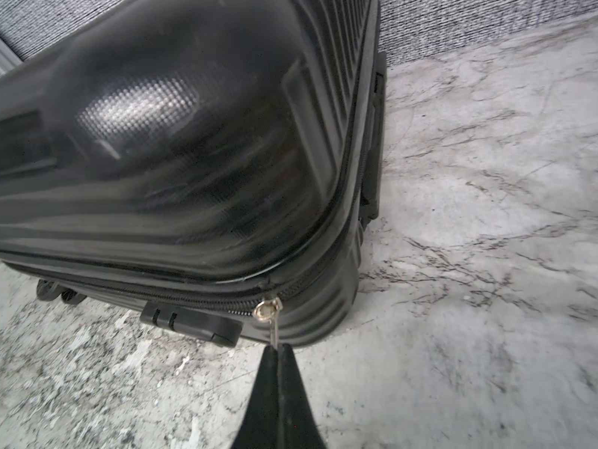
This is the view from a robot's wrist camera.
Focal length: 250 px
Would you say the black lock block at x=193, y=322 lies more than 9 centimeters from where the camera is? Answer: Yep.
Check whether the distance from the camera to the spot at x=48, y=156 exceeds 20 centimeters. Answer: Nope.
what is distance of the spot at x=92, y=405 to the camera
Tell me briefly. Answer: The distance between the lens and the spot at x=92, y=405 is 24.5 centimeters.
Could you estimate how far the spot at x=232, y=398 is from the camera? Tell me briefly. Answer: The estimated depth of the spot at x=232, y=398 from the camera is 21.2 centimeters.
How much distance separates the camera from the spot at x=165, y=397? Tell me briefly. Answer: The estimated depth of the spot at x=165, y=397 from the camera is 22.8 centimeters.
